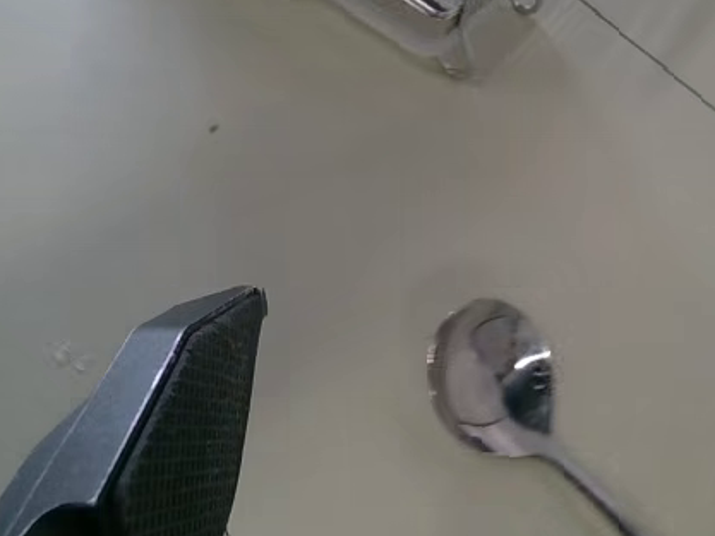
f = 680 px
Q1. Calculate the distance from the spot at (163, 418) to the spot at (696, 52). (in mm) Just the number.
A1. 326

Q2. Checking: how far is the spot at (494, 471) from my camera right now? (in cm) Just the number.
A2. 19.1

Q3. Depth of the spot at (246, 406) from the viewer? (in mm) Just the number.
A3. 93

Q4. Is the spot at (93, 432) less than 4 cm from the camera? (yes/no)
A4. no

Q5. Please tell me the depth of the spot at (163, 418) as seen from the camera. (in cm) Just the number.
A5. 6.7

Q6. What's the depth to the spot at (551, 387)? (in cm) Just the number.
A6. 20.5

